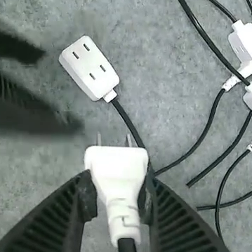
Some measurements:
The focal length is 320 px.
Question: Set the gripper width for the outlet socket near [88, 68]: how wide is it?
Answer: About 3.3 cm, judging by the image.

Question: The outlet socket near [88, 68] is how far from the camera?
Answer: Roughly 26.6 cm from the viewpoint.

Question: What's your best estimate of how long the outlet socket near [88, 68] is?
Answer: close to 4.9 cm

